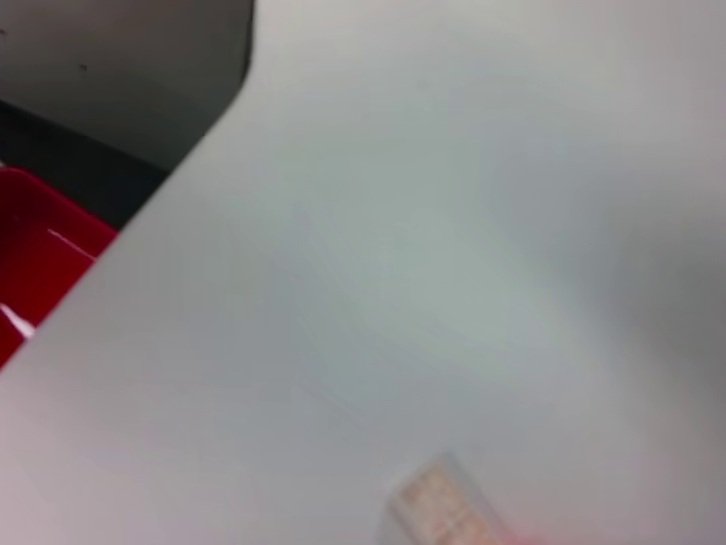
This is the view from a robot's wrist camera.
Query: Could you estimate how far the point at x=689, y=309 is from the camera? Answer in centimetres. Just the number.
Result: 24.4
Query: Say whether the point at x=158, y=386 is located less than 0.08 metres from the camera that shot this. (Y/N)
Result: N
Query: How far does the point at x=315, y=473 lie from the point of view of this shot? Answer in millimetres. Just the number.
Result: 203
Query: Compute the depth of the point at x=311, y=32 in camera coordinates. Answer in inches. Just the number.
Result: 9.9
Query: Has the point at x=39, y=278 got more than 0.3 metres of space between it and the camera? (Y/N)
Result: Y
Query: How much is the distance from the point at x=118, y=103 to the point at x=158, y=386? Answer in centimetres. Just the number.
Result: 72.3
